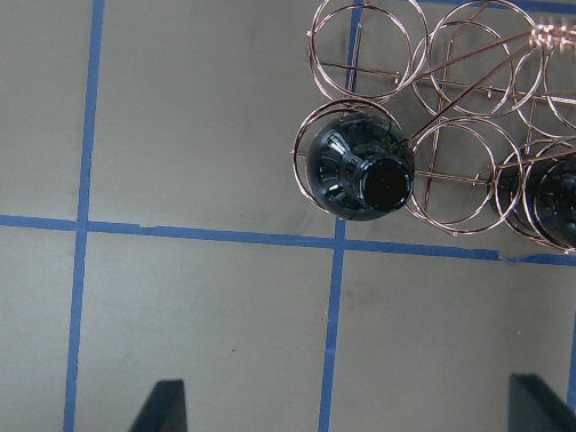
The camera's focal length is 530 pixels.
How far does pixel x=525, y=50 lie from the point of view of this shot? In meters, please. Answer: I'd say 0.486m.
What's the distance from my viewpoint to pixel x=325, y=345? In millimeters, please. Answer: Roughly 516mm from the viewpoint.
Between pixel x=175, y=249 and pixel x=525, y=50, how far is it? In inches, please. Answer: 14.9in
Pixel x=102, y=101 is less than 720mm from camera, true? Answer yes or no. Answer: yes
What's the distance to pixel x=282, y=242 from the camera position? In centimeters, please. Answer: 50.9cm.
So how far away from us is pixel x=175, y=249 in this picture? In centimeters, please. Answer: Around 51.2cm.
